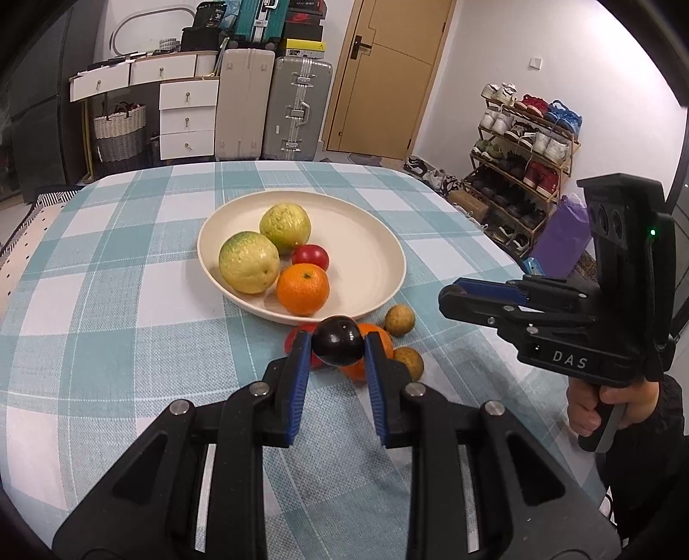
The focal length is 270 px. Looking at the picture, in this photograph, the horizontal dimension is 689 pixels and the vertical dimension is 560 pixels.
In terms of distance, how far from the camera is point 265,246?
215 mm

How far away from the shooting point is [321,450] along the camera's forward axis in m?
0.149

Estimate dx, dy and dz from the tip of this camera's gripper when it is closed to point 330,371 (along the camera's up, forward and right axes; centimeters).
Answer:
(-4.5, 6.9, -0.5)

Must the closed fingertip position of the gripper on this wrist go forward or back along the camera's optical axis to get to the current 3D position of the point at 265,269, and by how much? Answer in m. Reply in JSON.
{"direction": "forward", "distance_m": 0.081}

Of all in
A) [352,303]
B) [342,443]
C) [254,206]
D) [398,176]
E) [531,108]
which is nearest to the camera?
[342,443]

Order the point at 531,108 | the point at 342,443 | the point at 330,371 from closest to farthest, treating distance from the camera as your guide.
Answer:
the point at 342,443 < the point at 330,371 < the point at 531,108

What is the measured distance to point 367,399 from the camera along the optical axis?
18.5 cm

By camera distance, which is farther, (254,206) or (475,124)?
(475,124)

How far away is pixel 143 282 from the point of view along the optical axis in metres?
0.213

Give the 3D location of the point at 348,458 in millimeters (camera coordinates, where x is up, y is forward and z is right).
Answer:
(-128, 146, 8)

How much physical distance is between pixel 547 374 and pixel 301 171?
52.8 cm

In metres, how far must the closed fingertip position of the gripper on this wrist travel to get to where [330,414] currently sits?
0.080

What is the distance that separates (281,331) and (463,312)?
0.148 m

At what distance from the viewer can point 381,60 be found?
5.821 feet

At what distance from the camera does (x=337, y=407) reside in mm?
176

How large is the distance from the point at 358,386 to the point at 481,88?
2.536 metres

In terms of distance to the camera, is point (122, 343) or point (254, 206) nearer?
point (122, 343)

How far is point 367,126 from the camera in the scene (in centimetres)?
223.3

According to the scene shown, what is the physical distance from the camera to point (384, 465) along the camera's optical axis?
146 millimetres

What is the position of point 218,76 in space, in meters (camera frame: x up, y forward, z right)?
(1.156, 1.146, -0.705)

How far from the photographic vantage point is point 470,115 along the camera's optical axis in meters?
1.846

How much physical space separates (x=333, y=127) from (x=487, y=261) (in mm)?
2181

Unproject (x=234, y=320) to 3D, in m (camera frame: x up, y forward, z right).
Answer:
(-0.043, 0.214, -0.089)

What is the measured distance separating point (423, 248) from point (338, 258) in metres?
0.144

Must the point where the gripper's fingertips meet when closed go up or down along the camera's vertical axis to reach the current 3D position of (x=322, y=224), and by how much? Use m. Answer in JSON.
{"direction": "up", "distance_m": 0.095}

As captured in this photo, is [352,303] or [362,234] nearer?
[352,303]

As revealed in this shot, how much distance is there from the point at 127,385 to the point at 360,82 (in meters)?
2.495
